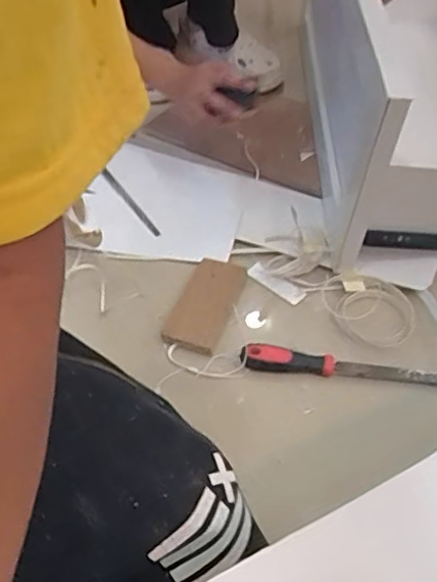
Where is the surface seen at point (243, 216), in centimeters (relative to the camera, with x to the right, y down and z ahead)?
(3.6, -10.6, 87.9)

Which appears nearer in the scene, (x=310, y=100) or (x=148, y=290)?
(x=148, y=290)

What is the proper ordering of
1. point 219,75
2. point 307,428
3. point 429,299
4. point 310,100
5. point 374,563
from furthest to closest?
point 310,100
point 219,75
point 429,299
point 307,428
point 374,563

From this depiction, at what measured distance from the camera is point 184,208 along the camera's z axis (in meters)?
0.909

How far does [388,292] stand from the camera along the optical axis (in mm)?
773

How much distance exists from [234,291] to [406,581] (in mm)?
465

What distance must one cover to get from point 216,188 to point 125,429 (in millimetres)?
582

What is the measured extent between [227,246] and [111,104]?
1.873 ft

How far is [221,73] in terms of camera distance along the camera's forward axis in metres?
0.844

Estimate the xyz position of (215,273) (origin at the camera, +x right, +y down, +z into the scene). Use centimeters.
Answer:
(-0.3, -2.3, 79.8)

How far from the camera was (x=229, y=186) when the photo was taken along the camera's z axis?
37.32 inches

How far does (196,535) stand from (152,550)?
0.035 meters

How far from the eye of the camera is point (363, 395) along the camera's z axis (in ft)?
2.245

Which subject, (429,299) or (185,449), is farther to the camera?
(429,299)

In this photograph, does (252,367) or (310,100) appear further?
(310,100)

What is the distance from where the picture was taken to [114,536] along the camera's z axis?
0.397m

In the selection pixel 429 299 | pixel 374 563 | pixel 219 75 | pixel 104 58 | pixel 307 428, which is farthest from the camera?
pixel 219 75

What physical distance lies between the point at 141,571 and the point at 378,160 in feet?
1.569

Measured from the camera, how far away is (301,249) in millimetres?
777

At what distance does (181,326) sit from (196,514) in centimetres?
35.0

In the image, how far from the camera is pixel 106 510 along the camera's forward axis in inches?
15.70

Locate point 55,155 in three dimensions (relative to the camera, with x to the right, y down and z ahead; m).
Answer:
(-0.063, -0.052, 0.236)

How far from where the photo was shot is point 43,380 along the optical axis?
0.826ft
